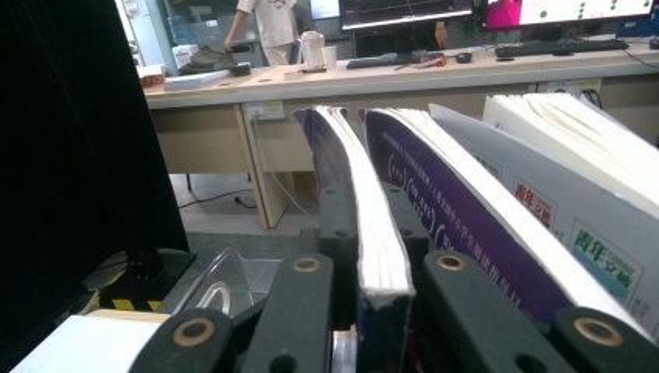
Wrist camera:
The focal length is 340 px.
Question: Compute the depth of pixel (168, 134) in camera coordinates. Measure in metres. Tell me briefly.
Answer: It's about 1.62 metres away.

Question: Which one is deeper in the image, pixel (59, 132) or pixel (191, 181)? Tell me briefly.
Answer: Looks like pixel (191, 181).

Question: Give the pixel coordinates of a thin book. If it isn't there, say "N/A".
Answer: (366, 226)

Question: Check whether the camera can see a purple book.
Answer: yes

